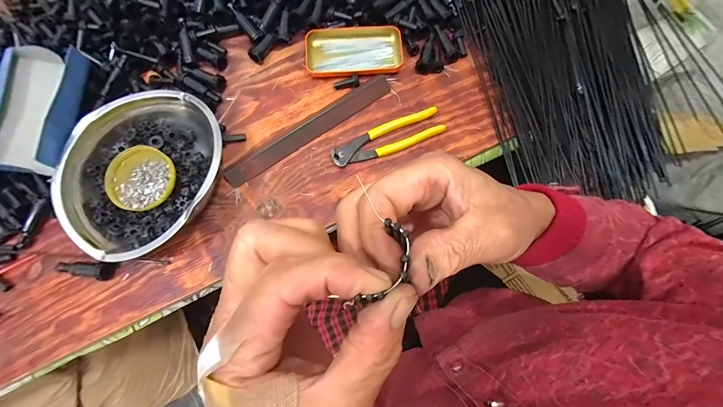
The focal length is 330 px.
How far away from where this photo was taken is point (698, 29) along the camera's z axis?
1.789ft

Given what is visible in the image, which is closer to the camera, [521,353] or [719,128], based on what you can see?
[521,353]

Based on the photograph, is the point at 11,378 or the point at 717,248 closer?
the point at 717,248

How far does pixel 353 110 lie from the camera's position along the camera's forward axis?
0.490m

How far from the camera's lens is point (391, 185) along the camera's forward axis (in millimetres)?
162

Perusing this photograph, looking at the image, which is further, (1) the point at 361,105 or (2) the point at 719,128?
(2) the point at 719,128

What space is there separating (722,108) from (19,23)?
108.8 cm

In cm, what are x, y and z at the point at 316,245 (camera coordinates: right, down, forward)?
(-1.9, 1.8, 14.2)

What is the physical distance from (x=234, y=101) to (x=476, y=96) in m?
0.365

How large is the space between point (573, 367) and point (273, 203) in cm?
36.9

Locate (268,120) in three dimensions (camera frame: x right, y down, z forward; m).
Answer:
(-0.136, -0.121, 0.486)

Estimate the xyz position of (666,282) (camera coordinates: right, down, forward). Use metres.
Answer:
(0.234, 0.061, 0.255)

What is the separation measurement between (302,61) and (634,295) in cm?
50.1

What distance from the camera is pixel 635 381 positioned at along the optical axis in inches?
7.42

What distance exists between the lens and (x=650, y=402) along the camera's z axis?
17.4 cm

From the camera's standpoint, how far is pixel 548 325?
26.6cm

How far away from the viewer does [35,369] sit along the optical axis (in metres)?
0.407

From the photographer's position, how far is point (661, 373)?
0.606 ft

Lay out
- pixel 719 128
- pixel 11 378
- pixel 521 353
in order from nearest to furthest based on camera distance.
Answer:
pixel 521 353 < pixel 11 378 < pixel 719 128

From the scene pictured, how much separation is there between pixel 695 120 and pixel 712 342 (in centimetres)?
58.1

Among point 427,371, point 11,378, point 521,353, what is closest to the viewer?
point 521,353

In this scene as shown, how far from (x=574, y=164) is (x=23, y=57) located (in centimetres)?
76.4

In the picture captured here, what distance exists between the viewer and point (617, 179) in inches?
18.37
